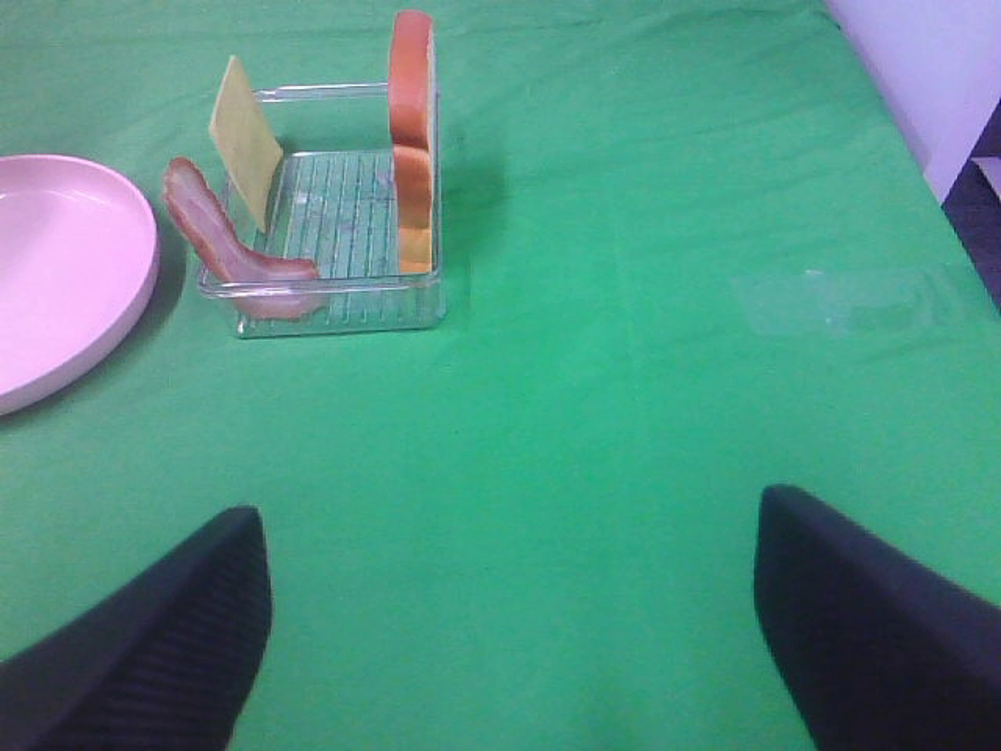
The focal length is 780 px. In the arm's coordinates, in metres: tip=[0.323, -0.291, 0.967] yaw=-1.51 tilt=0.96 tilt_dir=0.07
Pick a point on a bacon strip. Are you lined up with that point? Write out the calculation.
Bacon strip: pixel (199, 218)
Where the gripper would land if it went straight down: below the picture
Gap right in the picture ≈ -0.160 m
Gap up in the picture ≈ 0.257 m
Picture right, in the arm's axes = (cos(yaw), sin(yaw)) = (cos(-1.51), sin(-1.51)) = (0.061, -0.998)
Picture up, in the arm's axes = (-sin(yaw), cos(yaw)) = (0.998, 0.061)
Move = gap right * picture right + gap up * picture up = -0.160 * (0.061, -0.998) + 0.257 * (0.998, 0.061) = (0.247, 0.175) m
Goal = tip + move = (0.323, -0.291) + (0.247, 0.175) = (0.570, -0.116) m
Length of the move = sqrt(0.247^2 + 0.175^2) = 0.303 m
Lined up (within 0.02 m)? 0.303 >= 0.02, so no
